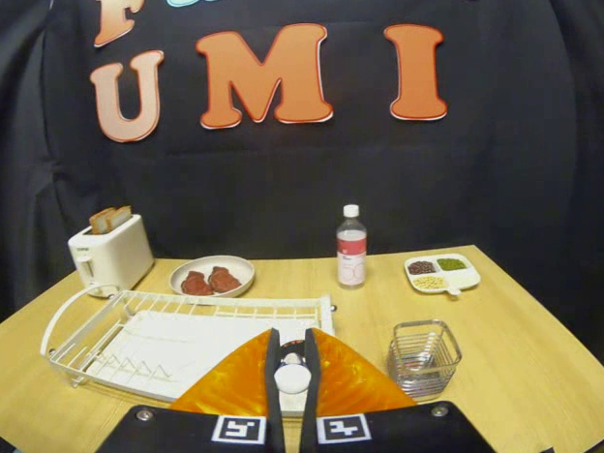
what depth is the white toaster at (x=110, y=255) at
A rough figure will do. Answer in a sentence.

The white toaster at (x=110, y=255) has a depth from the camera of 56 cm.

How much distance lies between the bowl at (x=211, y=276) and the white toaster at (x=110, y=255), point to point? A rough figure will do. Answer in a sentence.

The estimated distance from the white toaster at (x=110, y=255) to the bowl at (x=211, y=276) is 23 cm.

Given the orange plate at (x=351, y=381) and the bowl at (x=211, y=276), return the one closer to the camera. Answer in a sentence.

Out of the orange plate at (x=351, y=381) and the bowl at (x=211, y=276), closest to the camera is the orange plate.

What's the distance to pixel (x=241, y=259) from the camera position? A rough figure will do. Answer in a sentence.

The depth of pixel (x=241, y=259) is 73 cm.

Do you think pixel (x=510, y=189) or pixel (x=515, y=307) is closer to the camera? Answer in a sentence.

Of the two, pixel (x=510, y=189) and pixel (x=515, y=307), the one nearest the camera is pixel (x=515, y=307).

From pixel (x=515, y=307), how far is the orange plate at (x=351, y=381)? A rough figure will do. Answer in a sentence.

The Euclidean distance from pixel (x=515, y=307) to the orange plate at (x=351, y=381) measures 53 cm.

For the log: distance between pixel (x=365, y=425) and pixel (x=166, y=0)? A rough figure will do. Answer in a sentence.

A straight line from pixel (x=365, y=425) to pixel (x=166, y=0) would be 107 cm long.

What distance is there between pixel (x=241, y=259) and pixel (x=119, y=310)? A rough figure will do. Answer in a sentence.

The 3D distance between pixel (x=241, y=259) and pixel (x=119, y=310) comes to 31 cm.

